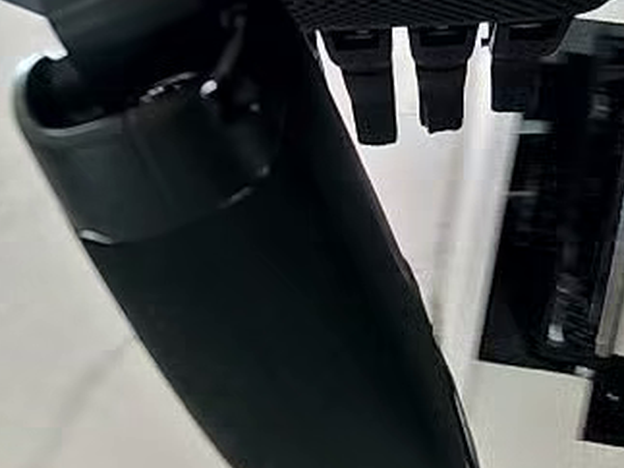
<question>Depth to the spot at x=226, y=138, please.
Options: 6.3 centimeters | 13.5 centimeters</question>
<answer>6.3 centimeters</answer>
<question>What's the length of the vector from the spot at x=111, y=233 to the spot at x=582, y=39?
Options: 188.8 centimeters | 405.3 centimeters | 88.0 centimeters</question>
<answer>88.0 centimeters</answer>
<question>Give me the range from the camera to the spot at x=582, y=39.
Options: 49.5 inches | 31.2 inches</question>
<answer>31.2 inches</answer>
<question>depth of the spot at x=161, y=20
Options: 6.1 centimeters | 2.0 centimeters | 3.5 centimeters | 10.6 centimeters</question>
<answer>6.1 centimeters</answer>
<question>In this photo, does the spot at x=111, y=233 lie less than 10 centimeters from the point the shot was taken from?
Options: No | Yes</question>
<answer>Yes</answer>
